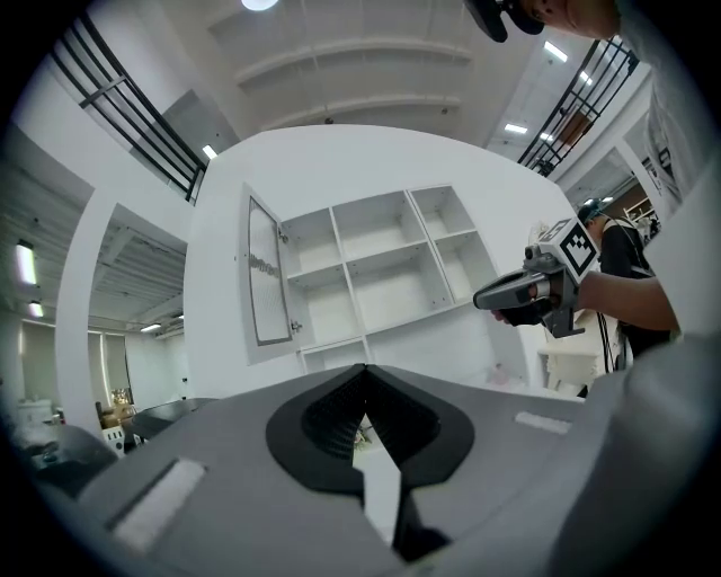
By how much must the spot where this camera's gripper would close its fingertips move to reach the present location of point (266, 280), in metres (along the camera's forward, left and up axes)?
(0.447, 0.349, 0.075)

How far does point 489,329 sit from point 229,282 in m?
1.652

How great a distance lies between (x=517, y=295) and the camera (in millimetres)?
180

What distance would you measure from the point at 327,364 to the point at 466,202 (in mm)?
1421

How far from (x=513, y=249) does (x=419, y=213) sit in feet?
2.706

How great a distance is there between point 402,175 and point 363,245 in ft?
2.179

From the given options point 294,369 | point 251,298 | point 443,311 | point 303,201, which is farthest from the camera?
point 303,201

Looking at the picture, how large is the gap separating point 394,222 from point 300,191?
0.727m

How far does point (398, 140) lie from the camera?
48.33 inches

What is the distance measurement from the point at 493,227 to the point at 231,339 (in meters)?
1.922

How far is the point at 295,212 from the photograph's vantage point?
3.487ft

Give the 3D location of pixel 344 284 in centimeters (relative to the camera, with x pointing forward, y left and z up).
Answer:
(93.8, 10.1, 0.9)

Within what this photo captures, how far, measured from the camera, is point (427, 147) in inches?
47.37

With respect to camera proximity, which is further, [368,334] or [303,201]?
[303,201]

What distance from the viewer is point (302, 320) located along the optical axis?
2.540 ft

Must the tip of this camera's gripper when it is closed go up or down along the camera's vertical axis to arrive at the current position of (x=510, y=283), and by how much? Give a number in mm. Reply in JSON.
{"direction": "up", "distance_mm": 57}

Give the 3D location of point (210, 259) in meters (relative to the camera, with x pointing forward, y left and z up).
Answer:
(1.020, 1.145, 0.199)

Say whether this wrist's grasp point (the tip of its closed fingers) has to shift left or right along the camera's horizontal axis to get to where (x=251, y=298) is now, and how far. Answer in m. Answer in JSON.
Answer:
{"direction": "left", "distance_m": 0.334}

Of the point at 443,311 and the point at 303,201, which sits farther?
the point at 303,201

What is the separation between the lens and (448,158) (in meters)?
1.167

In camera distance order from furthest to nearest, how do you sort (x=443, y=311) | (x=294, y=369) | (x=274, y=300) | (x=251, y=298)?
(x=294, y=369), (x=443, y=311), (x=274, y=300), (x=251, y=298)

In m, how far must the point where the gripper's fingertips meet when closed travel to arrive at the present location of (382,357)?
0.822

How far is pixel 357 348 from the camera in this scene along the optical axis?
88.1 centimetres

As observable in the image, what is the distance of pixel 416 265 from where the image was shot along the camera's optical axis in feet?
3.108

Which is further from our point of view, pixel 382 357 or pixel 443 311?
pixel 382 357

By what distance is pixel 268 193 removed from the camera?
112.3 centimetres

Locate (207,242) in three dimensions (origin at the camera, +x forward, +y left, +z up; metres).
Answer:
(1.058, 1.231, 0.346)
